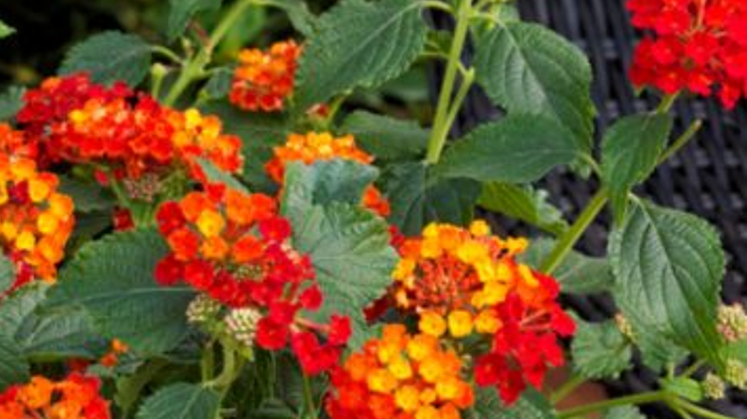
Give me the direct distance from the green leaf @ (668, 274) to pixel (682, 32). [mm] Just the number.
72
depth from camera for the green leaf @ (668, 274)
[mm] Just the number.
985
From the camera's point of view, is pixel (682, 32) more than 2000 millimeters away?
No.
What distance is pixel (217, 167) from the camera at? [mm] Just the number.
1020
I'd like the distance from the camera to pixel (238, 413). [mm] Just the number.
980
Does pixel (440, 310) sit beyond the 420 millimeters mark from the camera?
Yes.
